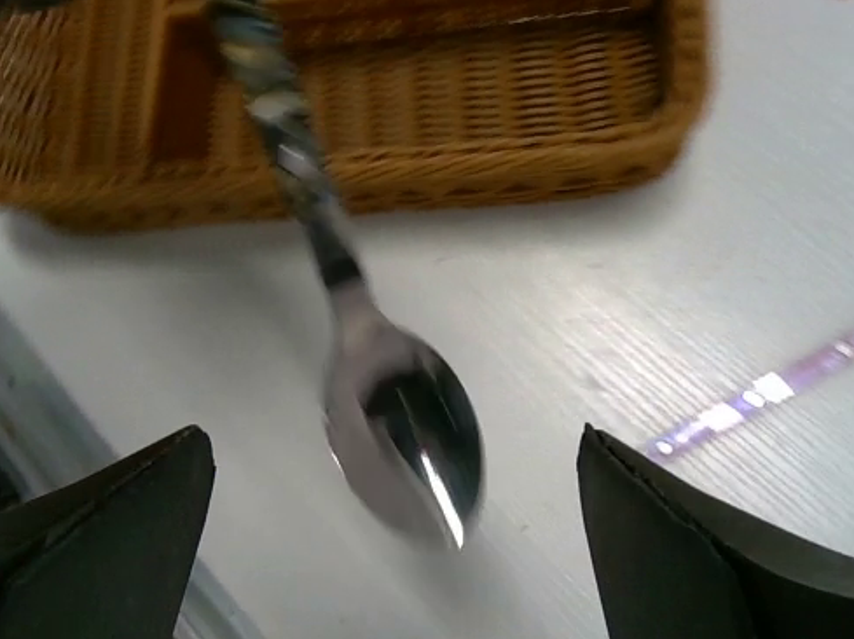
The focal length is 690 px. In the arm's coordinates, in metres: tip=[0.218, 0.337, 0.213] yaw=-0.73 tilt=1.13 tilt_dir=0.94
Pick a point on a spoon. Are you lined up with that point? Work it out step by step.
Spoon: at (400, 421)
Going straight down, the gripper lands at: (431, 464)
Error right in the image ≈ -0.008 m
Error up in the image ≈ 0.012 m
Image right, in the arm's axes = (cos(yaw), sin(yaw)) = (cos(-0.73), sin(-0.73)) = (0.745, -0.667)
Image up, in the arm's axes = (-sin(yaw), cos(yaw)) = (0.667, 0.745)
Move = error right × image right + error up × image up = -0.008 × (0.745, -0.667) + 0.012 × (0.667, 0.745) = (0.002, 0.014) m
Target = tip + move = (0.218, 0.337) + (0.002, 0.014) = (0.220, 0.351) m
Length of the move = √(0.002² + 0.014²) = 0.014 m
Lined up (within 0.02 m)? 0.014 < 0.02, so yes
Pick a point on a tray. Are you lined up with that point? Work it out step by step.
Tray: at (486, 72)
Going straight down, the gripper lands at: (431, 464)
Error right in the image ≈ 0.001 m
Error up in the image ≈ 0.225 m
Image right, in the arm's axes = (cos(yaw), sin(yaw)) = (cos(-0.73), sin(-0.73)) = (0.745, -0.667)
Image up, in the arm's axes = (-sin(yaw), cos(yaw)) = (0.667, 0.745)
Move = error right × image right + error up × image up = 0.001 × (0.745, -0.667) + 0.225 × (0.667, 0.745) = (0.151, 0.167) m
Target = tip + move = (0.218, 0.337) + (0.151, 0.167) = (0.369, 0.504) m
Length of the move = √(0.151² + 0.167²) = 0.225 m
Lined up (within 0.02 m)? 0.225 ≥ 0.02, so no
